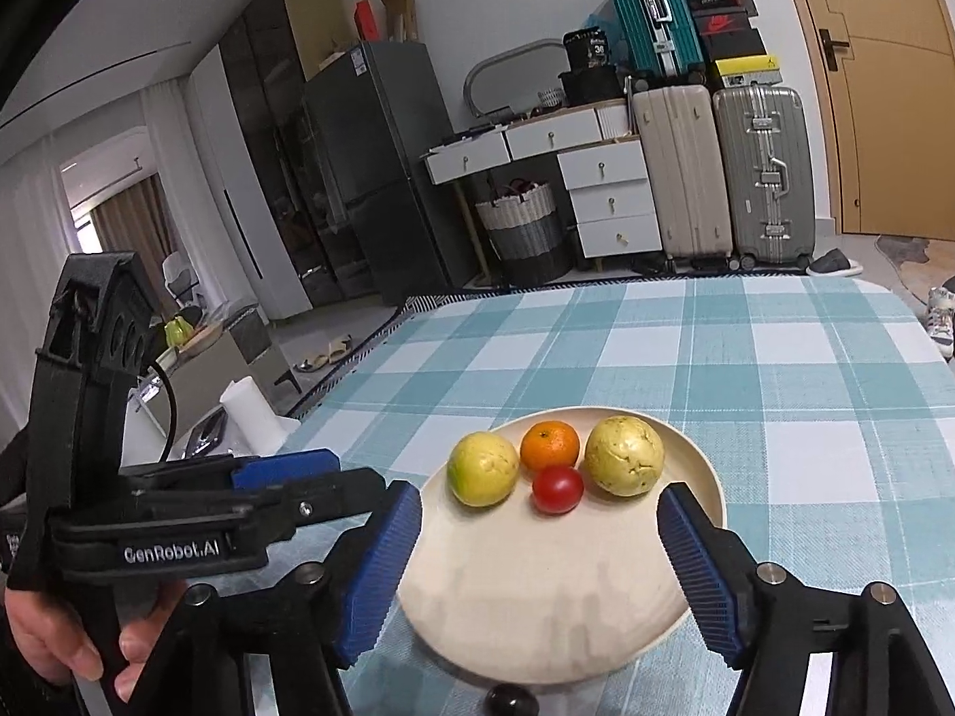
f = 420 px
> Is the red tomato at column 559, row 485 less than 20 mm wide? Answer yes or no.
no
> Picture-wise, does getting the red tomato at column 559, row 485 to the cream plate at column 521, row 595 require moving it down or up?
down
